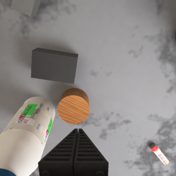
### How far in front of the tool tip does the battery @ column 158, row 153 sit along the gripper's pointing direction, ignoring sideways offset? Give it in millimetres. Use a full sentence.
Projected onto the approach axis, the distance from the fingertips to the battery @ column 158, row 153 comes to 78 millimetres.

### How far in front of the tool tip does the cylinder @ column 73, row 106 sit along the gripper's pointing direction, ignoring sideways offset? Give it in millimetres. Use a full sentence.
Projected onto the approach axis, the distance from the fingertips to the cylinder @ column 73, row 106 comes to 58 millimetres.

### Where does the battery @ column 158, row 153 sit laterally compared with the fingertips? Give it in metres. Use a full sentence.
The sideways correction needed to align the end effector with the battery @ column 158, row 153 is 0.12 metres to the right.

